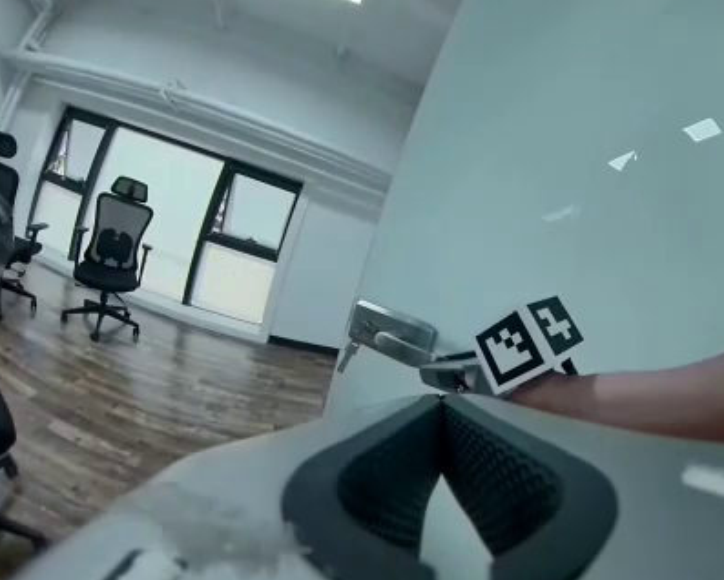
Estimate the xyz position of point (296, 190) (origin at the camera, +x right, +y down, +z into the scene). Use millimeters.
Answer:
(-713, -1016, 2814)

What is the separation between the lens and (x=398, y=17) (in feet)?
5.576

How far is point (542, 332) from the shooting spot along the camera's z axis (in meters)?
0.196

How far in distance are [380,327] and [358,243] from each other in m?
2.507

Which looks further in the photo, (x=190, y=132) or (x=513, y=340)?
(x=190, y=132)

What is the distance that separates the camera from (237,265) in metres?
2.885

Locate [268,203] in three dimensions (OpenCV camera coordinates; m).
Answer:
(-0.996, -0.877, 2.831)

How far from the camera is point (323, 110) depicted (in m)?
2.465

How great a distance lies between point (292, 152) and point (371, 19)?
1443 mm

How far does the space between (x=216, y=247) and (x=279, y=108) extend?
4.985ft

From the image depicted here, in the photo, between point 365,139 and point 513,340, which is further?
point 365,139

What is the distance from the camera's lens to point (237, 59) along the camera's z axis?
2.196m

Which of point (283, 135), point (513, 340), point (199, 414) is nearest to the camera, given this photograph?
point (513, 340)

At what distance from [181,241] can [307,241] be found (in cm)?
133.4

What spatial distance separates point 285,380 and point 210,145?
2310mm

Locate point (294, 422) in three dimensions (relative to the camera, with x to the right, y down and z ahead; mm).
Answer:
(-440, 823, 1716)

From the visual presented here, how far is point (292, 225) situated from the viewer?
8.937 feet

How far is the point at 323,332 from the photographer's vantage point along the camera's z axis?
2.982 metres

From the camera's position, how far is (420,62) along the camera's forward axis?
2.167m

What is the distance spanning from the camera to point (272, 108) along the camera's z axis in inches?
93.46

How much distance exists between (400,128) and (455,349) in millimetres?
2887

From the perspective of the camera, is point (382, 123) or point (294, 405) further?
point (382, 123)

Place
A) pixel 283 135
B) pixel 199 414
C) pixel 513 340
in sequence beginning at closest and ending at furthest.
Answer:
pixel 513 340, pixel 199 414, pixel 283 135
